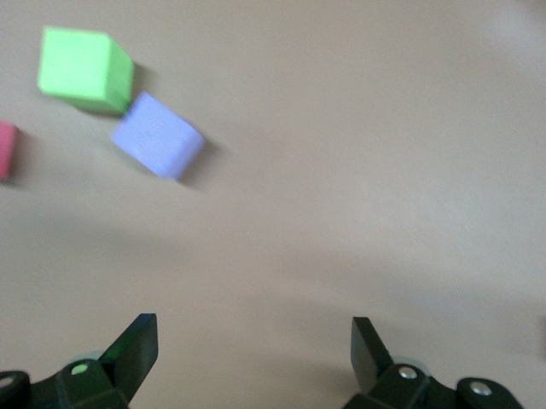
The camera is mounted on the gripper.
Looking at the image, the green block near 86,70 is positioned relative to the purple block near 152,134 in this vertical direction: up.
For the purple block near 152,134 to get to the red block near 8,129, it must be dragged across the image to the left.
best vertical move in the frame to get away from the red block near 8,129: down
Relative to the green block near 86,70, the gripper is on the right.
